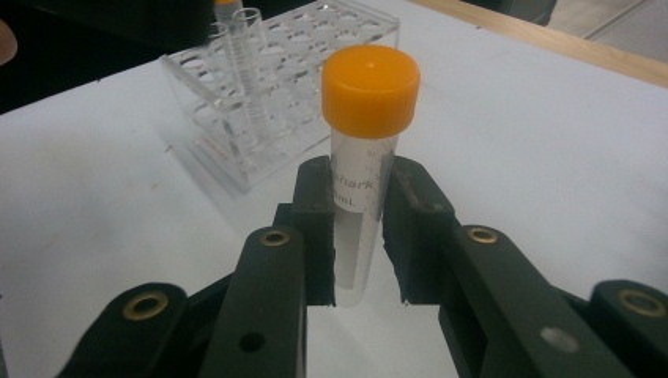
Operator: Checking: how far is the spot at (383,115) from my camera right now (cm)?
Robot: 6.5
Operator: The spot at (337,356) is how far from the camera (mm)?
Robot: 168
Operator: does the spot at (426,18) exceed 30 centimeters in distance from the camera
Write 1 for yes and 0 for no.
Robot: 1
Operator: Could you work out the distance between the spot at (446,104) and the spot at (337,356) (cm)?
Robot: 22.8
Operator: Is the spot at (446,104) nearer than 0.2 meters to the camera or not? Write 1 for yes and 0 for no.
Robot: 0
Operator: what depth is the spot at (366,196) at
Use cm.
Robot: 8.6
